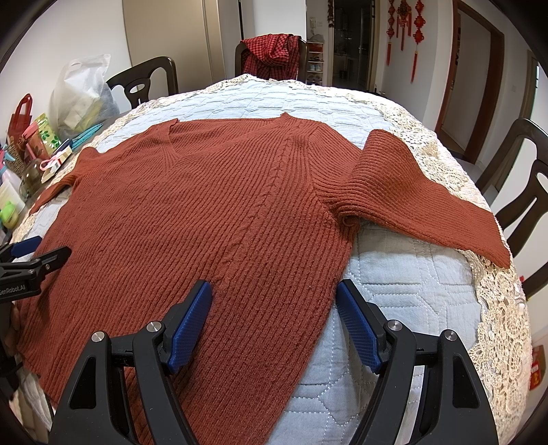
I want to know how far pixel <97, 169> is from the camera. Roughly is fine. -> 22 cm
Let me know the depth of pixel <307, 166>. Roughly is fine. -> 18 cm
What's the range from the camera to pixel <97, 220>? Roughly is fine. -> 16 cm
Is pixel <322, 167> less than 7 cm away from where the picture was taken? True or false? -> false
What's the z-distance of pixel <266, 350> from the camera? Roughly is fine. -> 9 cm
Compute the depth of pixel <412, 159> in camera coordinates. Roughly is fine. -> 15 cm
